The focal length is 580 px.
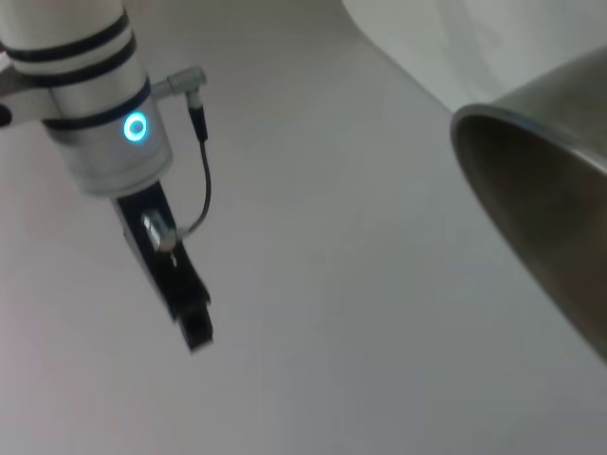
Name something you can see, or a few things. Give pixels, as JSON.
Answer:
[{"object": "blue ring light", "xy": [136, 127]}]

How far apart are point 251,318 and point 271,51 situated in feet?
1.110

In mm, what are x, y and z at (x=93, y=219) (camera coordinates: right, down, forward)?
(-219, -11, 624)

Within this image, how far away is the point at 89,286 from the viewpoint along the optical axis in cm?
59.0

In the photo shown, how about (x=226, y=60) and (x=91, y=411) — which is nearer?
(x=91, y=411)

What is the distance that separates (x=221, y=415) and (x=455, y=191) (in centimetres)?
32.5

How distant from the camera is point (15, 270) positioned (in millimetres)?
606

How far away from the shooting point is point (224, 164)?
0.642m

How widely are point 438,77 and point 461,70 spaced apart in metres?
0.047

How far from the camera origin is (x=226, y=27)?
733 mm

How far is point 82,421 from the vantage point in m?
0.534

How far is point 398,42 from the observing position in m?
0.654

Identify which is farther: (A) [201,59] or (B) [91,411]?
(A) [201,59]

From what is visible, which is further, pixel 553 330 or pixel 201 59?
pixel 201 59

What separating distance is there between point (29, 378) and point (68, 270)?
4.38 inches

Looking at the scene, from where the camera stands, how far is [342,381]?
0.533 m

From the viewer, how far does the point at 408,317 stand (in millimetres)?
553

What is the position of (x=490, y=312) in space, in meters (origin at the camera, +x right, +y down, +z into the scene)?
(0.183, 0.078, 0.550)
